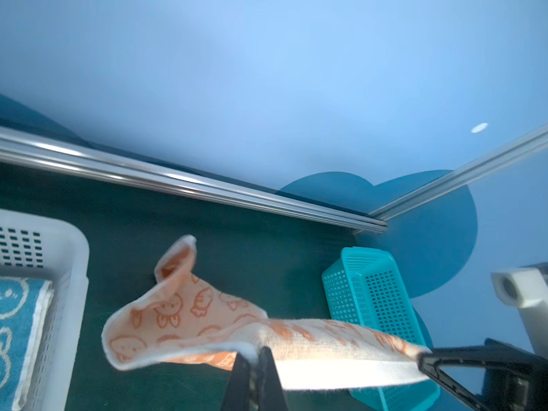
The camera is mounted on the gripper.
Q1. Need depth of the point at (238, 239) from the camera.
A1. ~50.5 cm.

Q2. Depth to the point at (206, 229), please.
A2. ~46.5 cm.

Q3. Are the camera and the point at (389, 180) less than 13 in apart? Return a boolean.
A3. False

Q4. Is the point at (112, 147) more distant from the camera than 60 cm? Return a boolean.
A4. False

